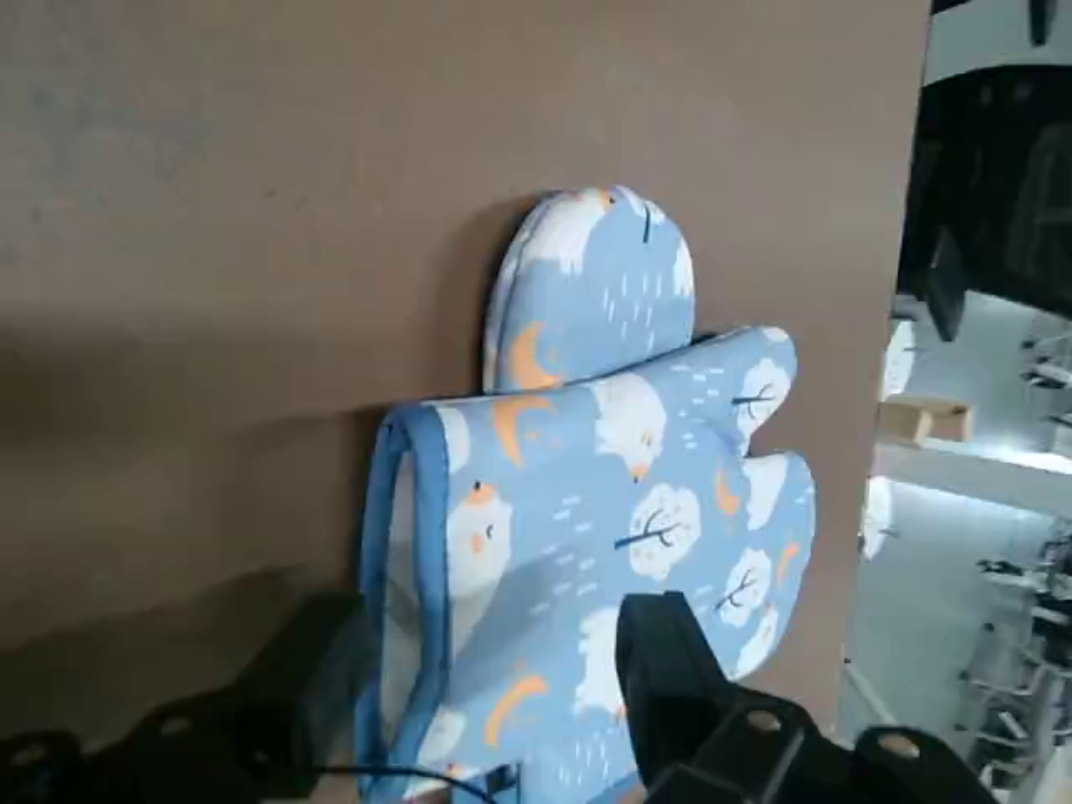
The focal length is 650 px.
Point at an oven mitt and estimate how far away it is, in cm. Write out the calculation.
Location: (593, 300)
Edge pixels: (575, 191), (592, 376)
Size in the image = sqrt((592 - 575)^2 + (376 - 191)^2) = 186 px
Physical size ≈ 6.4 cm
Depth = focal length * physical size / size in the image = 650 * 6.4 / 186 = 22.4 cm
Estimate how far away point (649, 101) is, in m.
0.261
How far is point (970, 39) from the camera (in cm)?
241.9
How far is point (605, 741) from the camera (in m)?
0.280
